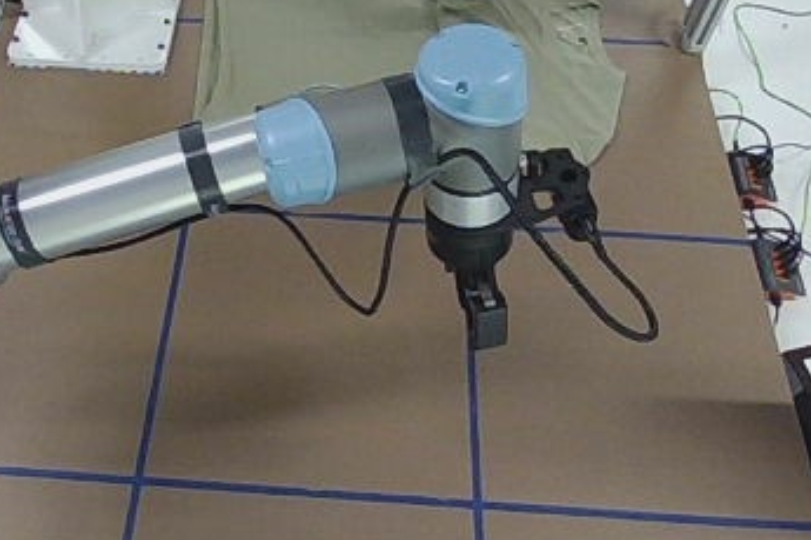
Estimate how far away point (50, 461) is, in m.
1.038
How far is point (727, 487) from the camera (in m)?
1.021
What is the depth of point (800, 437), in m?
1.060
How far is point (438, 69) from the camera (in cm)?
58.5
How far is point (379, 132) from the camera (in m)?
0.596
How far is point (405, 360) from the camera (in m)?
1.117
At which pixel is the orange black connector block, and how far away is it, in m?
(751, 167), 1.381 m
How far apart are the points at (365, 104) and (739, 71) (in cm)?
123.9
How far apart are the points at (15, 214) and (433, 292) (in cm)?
62.4
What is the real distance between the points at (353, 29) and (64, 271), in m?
0.639
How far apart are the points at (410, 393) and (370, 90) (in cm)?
57.0
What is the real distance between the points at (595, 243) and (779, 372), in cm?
59.6
